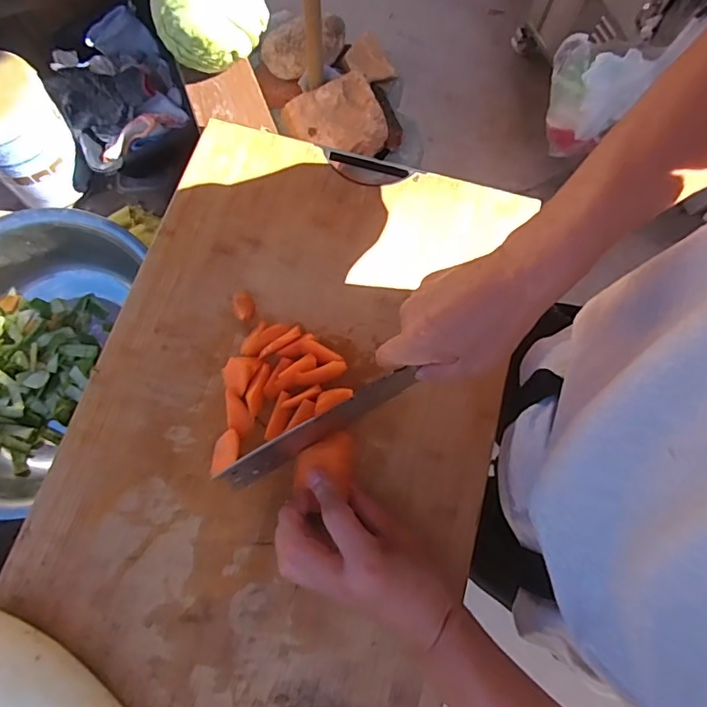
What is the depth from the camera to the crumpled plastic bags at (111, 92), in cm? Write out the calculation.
Opposite edges: (88, 27), (161, 170)
Actual size parallel to the image plane: about 23.3 cm
Size in the image = sqrt((161 - 88)^2 + (170 - 27)^2) = 161 px
Focal length: about 520 px
Depth = focal length * actual size / size in the image = 520 * 23.3 / 161 = 75.3 cm
